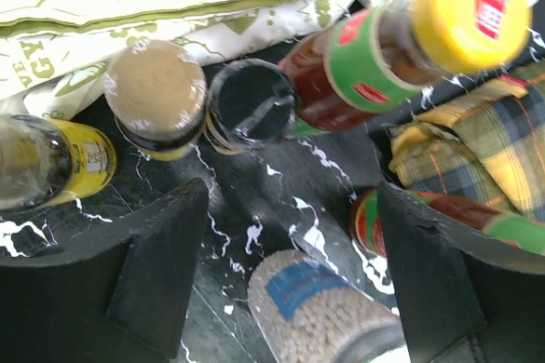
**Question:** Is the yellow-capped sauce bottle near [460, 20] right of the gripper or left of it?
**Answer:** right

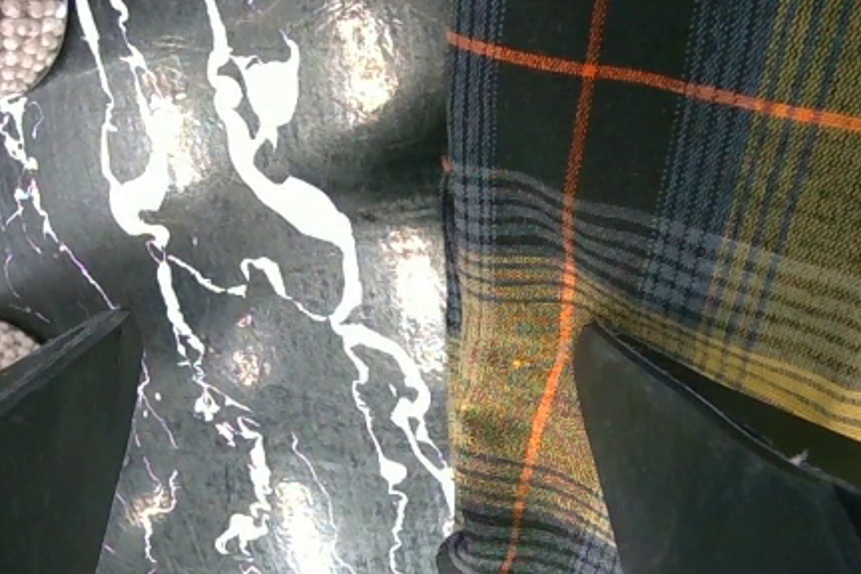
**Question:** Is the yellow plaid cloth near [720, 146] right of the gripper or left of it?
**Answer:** right

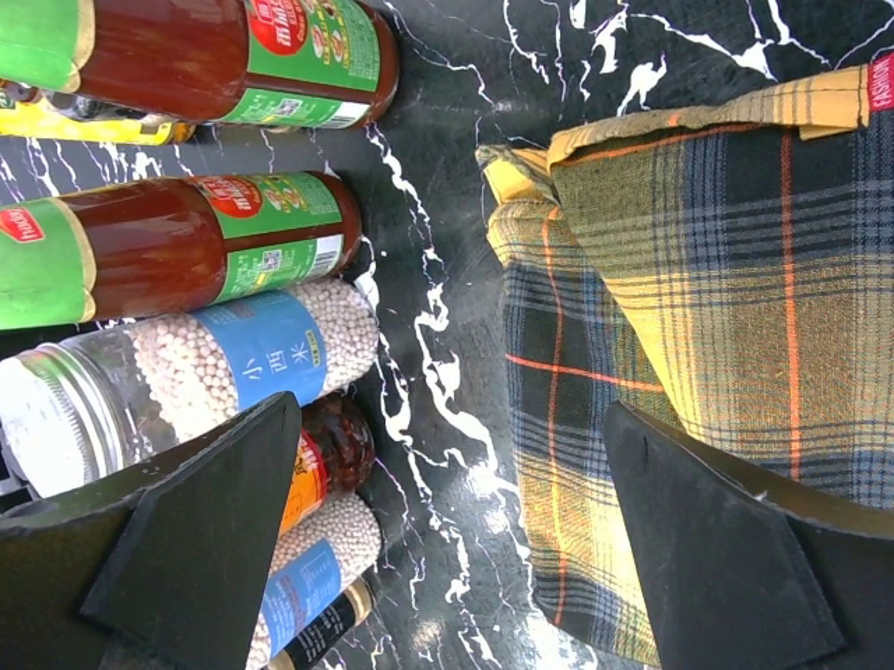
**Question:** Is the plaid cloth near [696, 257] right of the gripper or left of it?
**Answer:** right

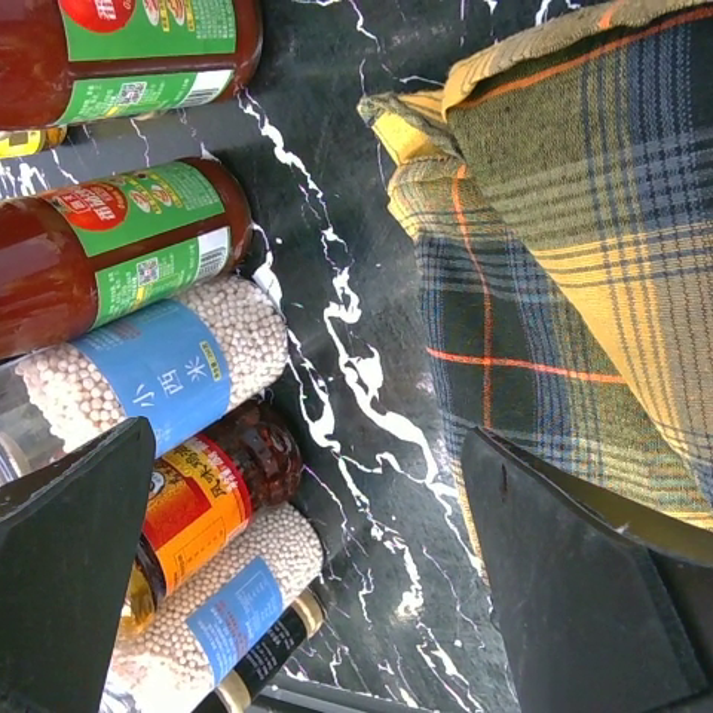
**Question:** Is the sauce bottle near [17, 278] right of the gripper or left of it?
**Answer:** left

